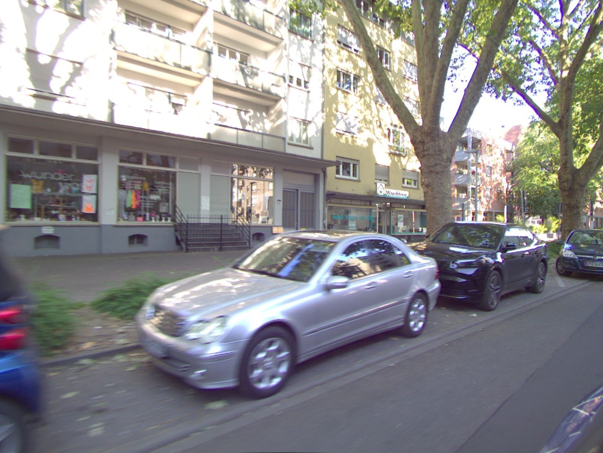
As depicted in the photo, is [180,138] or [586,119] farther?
[586,119]

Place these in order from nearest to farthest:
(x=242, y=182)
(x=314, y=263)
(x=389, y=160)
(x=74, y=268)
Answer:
(x=314, y=263) < (x=74, y=268) < (x=242, y=182) < (x=389, y=160)

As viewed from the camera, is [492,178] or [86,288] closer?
[86,288]

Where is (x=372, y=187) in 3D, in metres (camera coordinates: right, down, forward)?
(4.88, -2.61, 25.99)

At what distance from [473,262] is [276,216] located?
13877 millimetres

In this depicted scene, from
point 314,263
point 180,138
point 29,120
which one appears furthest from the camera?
point 180,138

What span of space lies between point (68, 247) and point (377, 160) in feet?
64.5

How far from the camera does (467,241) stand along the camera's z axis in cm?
789

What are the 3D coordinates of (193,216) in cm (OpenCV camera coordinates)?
(-495, -42, 1694)

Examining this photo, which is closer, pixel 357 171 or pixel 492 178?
pixel 357 171

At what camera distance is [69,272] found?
9.59 meters

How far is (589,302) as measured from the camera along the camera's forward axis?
7630 millimetres

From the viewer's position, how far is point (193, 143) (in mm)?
15929

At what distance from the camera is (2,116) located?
11.7 meters

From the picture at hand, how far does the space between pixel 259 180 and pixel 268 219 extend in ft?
7.74

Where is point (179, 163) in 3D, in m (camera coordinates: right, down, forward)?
(-5.43, -2.72, 16.45)

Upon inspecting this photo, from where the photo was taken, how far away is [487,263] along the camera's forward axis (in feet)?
22.3

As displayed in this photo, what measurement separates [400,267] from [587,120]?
23700 mm

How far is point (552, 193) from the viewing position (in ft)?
161

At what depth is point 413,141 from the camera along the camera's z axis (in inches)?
462

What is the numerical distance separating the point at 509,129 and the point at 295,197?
72158mm

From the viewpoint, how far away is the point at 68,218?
15283 mm

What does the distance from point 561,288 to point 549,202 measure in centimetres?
5197
